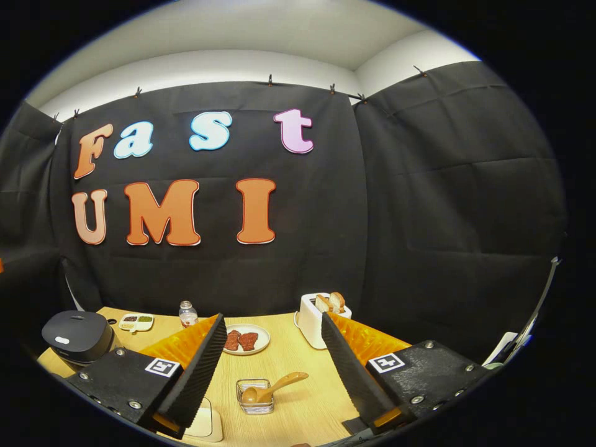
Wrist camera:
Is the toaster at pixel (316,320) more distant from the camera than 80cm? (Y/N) N
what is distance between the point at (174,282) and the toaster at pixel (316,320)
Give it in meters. 0.642m
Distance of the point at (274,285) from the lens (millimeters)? 873mm
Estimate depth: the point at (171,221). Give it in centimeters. 71.0cm
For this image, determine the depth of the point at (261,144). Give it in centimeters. 80.2cm
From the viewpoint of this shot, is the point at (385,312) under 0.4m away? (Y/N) N
